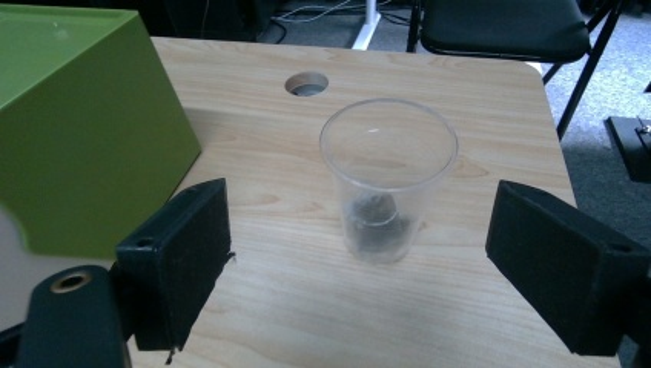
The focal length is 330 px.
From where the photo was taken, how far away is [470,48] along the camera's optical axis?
770 mm

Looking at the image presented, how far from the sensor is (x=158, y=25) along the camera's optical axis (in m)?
1.394

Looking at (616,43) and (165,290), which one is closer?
(165,290)

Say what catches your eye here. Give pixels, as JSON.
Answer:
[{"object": "clear plastic cup", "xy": [387, 177]}]

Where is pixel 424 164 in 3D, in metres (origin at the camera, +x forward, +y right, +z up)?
(0.194, 0.058, 0.011)

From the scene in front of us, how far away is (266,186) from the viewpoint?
28.2 centimetres

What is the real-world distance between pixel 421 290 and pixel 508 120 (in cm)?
19.9

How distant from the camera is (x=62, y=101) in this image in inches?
7.05

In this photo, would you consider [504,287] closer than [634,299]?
No

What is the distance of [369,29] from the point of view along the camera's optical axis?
1.669 metres

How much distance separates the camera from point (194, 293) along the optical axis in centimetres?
7.4

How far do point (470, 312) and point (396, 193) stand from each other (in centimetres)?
10.3

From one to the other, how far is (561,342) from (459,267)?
0.066 meters

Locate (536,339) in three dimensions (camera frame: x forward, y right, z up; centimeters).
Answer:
(19.1, 12.2, -9.0)

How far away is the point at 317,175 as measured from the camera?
0.286 m

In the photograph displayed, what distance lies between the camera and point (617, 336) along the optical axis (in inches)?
2.59

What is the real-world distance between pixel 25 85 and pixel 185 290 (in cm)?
17.1

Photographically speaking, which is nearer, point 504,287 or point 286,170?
point 504,287
